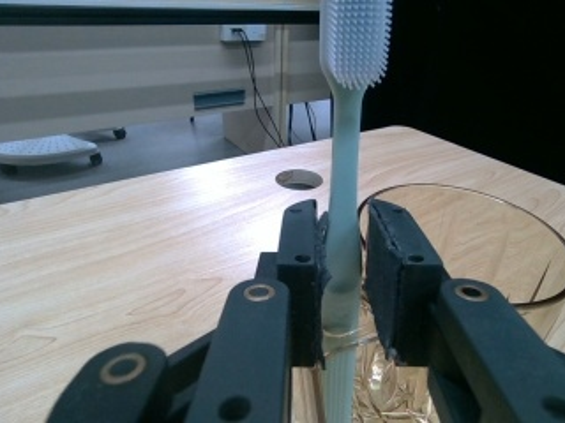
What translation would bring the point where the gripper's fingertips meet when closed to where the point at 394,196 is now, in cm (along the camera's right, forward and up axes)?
(3.4, 5.5, 1.4)

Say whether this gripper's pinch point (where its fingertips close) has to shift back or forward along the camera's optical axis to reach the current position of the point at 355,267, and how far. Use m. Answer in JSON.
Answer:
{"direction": "back", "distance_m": 0.017}

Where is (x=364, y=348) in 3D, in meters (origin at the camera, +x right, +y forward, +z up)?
(0.022, 0.101, -0.037)

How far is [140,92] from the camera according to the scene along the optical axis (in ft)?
4.39

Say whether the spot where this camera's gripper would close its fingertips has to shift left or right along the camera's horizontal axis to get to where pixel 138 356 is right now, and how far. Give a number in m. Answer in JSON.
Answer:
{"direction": "left", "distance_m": 0.038}

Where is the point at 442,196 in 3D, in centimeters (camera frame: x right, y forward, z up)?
(7.2, 16.8, 0.7)

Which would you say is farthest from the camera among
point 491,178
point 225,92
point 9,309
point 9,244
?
point 225,92

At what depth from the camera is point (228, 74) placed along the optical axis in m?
1.46

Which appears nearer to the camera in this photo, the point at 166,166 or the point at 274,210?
the point at 274,210

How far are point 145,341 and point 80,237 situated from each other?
0.13m

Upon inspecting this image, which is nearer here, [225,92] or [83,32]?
[83,32]

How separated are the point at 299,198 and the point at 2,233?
242 mm

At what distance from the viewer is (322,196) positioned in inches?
14.59

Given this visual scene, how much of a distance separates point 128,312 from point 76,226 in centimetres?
11.8

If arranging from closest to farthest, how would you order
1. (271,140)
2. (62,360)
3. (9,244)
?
(62,360), (9,244), (271,140)

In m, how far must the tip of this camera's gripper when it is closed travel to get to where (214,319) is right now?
0.14

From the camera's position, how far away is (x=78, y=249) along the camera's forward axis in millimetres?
291

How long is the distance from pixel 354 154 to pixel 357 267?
28 mm

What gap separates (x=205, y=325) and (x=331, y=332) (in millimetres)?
146

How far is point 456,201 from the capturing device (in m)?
0.17

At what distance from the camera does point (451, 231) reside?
0.569ft

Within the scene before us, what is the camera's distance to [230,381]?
0.175ft

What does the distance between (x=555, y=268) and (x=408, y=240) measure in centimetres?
8.7

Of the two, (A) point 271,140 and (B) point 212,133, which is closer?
(A) point 271,140

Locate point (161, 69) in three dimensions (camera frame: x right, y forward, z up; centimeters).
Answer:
(-41.2, 133.7, 48.8)

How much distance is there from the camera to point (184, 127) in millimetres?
2261

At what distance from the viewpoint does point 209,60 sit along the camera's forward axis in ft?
4.60
